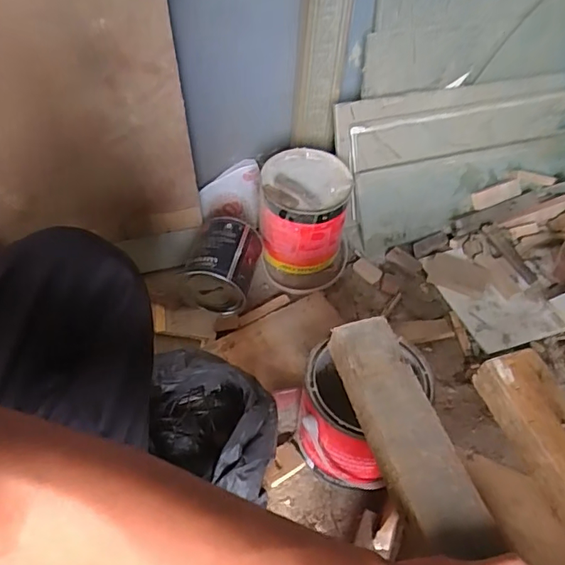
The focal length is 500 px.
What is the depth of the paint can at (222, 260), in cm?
81.0
